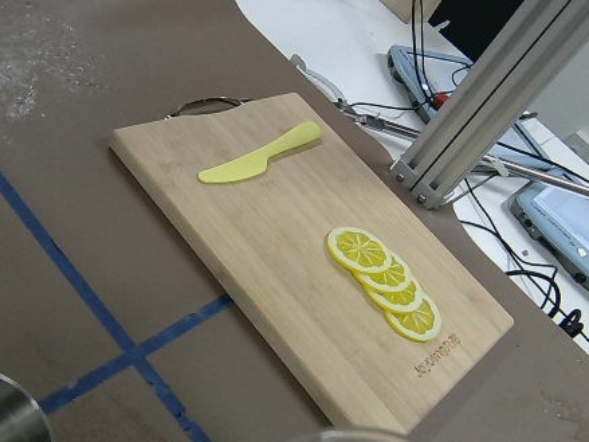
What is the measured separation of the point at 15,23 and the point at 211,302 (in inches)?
12.94

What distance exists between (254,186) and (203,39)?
0.788 ft

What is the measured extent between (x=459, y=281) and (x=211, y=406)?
28.5 cm

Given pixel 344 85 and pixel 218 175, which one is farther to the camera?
pixel 344 85

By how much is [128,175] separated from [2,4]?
0.23 metres

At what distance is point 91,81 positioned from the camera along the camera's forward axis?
1.857 feet

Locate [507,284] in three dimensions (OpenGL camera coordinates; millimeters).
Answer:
(223, -66, -648)

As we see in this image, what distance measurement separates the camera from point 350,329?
48.3 cm

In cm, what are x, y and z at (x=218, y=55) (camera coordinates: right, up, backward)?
(-8.4, 18.2, -68.8)

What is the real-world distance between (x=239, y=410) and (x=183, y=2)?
1.664 ft

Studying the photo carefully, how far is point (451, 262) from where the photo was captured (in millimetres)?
598

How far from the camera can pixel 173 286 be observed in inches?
17.91

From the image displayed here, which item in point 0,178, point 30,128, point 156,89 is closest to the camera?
point 0,178

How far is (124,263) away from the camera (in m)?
0.45

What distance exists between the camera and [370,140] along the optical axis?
2.305 feet

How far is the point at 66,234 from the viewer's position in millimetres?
442

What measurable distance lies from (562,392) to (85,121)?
0.49 m

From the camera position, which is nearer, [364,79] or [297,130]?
[297,130]

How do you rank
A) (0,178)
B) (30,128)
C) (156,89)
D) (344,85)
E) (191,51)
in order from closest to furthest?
1. (0,178)
2. (30,128)
3. (156,89)
4. (191,51)
5. (344,85)

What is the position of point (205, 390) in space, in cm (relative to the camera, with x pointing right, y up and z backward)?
(-5.9, -11.2, -41.0)

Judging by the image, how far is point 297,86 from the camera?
718 mm

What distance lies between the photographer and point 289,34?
3.358 ft

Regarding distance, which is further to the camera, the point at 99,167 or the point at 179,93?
the point at 179,93
